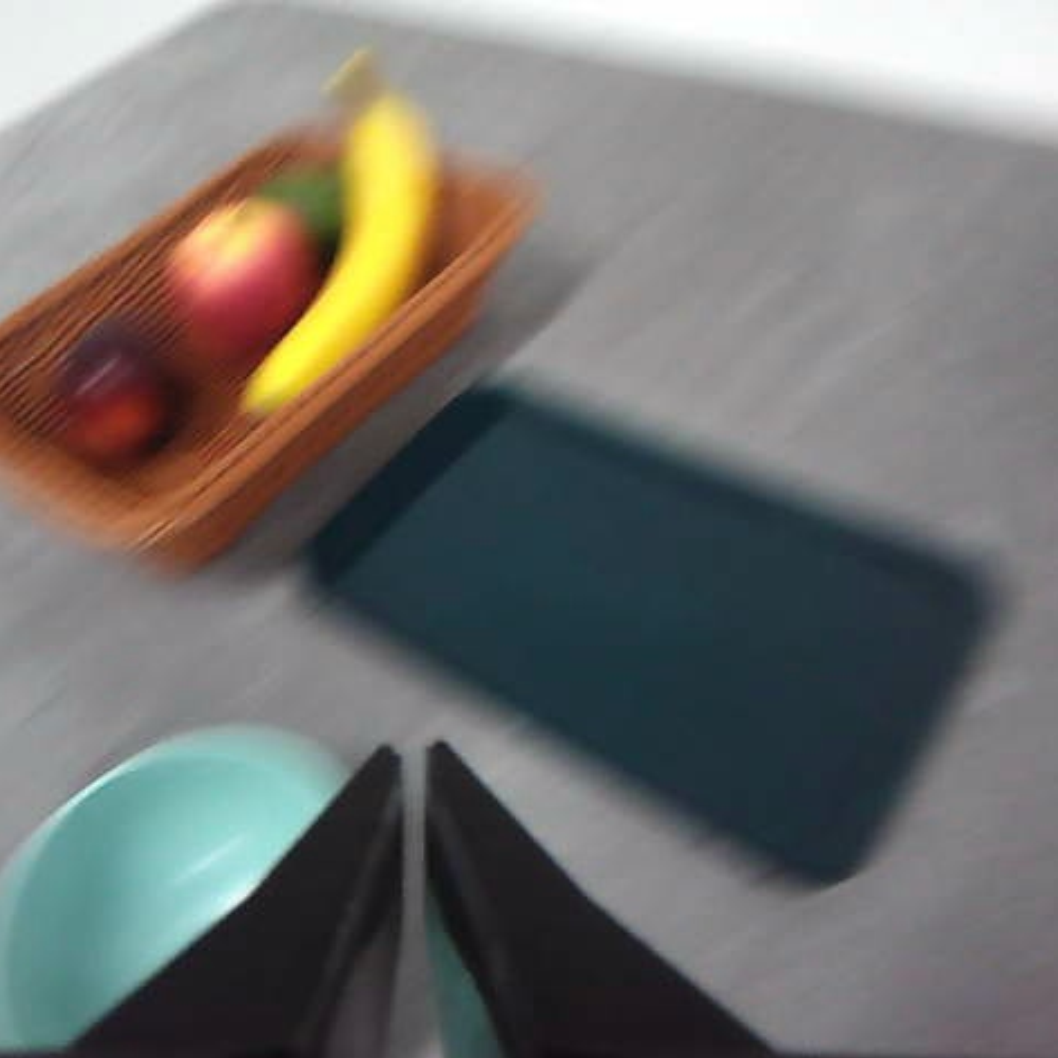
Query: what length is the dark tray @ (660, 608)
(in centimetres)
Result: ~26.3 cm
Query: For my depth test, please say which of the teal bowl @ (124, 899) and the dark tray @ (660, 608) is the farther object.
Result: the dark tray
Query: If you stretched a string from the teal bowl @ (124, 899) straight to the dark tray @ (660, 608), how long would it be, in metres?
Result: ~0.238 m
